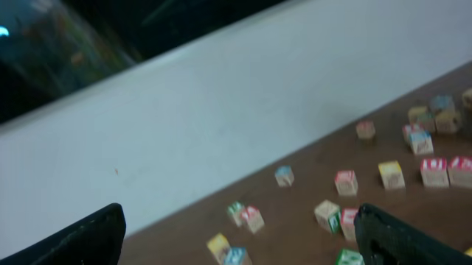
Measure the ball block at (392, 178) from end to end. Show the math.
Real size ≈ 4.4 cm
Edge pixels: (388, 162), (395, 188)
Apparent size = √((395 − 388)² + (188 − 162)²) = 27 px
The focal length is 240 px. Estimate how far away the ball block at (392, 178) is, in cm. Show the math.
Distance from the camera = focal length × real size / apparent size = 240 × 4.4 / 27 = 39.1 cm
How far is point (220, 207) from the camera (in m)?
0.566
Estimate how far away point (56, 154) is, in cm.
55.8
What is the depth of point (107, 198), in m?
0.599
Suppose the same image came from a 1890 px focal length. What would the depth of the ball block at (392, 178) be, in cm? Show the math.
Distance from the camera = focal length × real size / apparent size = 1890 × 4.4 / 27 = 308.0 cm
